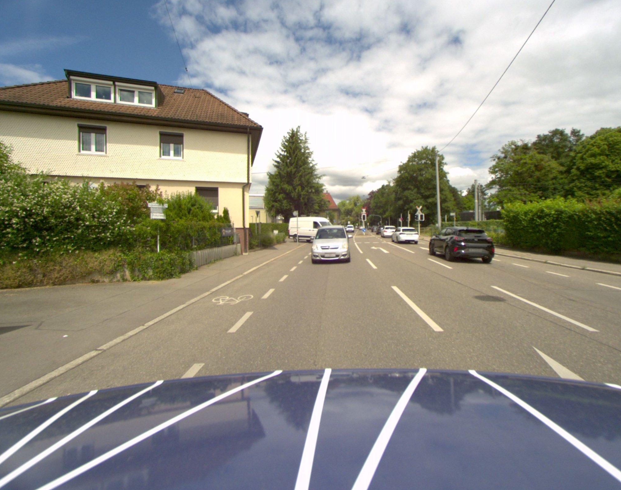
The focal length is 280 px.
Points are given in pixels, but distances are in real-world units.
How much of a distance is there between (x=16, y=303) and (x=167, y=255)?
321 cm

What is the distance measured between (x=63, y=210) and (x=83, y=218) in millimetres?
432

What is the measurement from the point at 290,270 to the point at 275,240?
1151cm

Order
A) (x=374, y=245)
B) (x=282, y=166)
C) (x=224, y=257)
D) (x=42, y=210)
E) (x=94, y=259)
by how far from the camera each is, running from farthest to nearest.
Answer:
(x=282, y=166)
(x=374, y=245)
(x=224, y=257)
(x=94, y=259)
(x=42, y=210)

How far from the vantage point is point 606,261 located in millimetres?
10561

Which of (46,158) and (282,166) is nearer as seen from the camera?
(46,158)

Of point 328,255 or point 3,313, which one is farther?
point 328,255

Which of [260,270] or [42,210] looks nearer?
[42,210]

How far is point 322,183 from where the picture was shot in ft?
156

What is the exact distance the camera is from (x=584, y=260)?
1114cm

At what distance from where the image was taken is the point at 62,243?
7.72 m

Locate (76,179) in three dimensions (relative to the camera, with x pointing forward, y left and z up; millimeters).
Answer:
(14077, 11126, 3165)

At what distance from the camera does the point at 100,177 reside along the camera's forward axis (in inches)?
559

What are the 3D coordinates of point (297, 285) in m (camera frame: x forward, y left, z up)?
(8.23, 0.35, -1.16)

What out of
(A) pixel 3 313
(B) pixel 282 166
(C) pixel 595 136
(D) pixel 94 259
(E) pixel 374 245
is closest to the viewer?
(A) pixel 3 313

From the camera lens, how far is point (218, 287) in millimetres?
8412

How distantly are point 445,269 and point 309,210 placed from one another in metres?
33.0

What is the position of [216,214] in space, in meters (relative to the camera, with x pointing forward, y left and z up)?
(15.70, 5.09, 1.70)

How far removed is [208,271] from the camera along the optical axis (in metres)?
10.5

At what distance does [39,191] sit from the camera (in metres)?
7.34

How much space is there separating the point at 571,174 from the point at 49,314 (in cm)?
6746

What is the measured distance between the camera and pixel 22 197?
7320 millimetres

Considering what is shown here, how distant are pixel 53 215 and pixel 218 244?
5.79 meters
